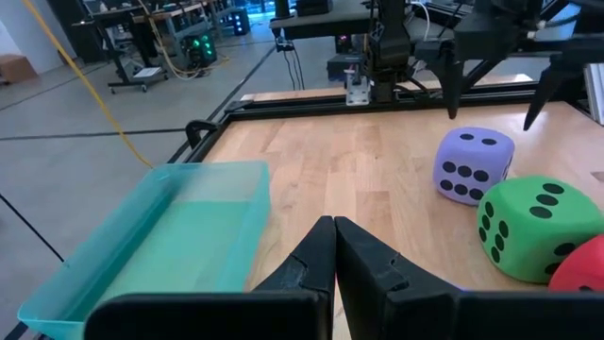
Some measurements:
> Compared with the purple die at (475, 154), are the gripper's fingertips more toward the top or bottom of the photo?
The gripper's fingertips are closer to the bottom edge than the purple die at (475, 154).
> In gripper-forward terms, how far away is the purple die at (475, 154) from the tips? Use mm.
251 mm from the fingertips.
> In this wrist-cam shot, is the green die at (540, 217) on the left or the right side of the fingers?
Pretty sure it's right.
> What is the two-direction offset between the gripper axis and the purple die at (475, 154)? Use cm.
Move the gripper 19.1 cm to the right and 4.7 cm down.
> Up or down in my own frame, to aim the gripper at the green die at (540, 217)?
To aim directly at the green die at (540, 217), the end effector must shift, in its own frame, down.
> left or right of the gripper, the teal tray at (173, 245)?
My answer: left.
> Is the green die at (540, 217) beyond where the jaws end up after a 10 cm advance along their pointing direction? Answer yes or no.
Yes
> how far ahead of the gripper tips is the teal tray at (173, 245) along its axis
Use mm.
The teal tray at (173, 245): 256 mm.
